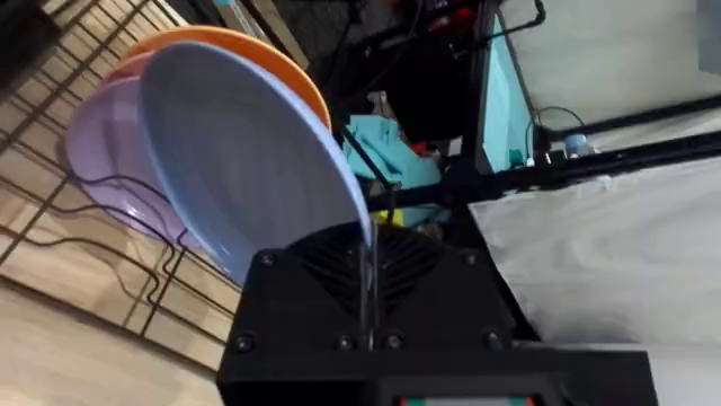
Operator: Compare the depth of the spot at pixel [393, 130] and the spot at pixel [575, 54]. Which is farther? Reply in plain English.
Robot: The spot at pixel [575, 54] is the farther one.
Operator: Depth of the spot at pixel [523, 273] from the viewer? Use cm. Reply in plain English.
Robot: 162 centimetres.
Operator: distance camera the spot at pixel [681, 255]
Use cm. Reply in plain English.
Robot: Depth: 140 centimetres.
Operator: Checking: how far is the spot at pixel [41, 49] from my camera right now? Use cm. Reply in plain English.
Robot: The spot at pixel [41, 49] sits about 31 centimetres away.
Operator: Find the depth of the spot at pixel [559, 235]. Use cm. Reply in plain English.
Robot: It's roughly 146 centimetres from the lens.
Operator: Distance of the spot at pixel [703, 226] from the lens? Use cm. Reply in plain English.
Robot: Roughly 131 centimetres.
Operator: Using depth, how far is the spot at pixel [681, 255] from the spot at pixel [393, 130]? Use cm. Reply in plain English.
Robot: Just about 142 centimetres.
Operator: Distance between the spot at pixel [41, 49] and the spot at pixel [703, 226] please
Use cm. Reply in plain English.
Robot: Looks like 167 centimetres.
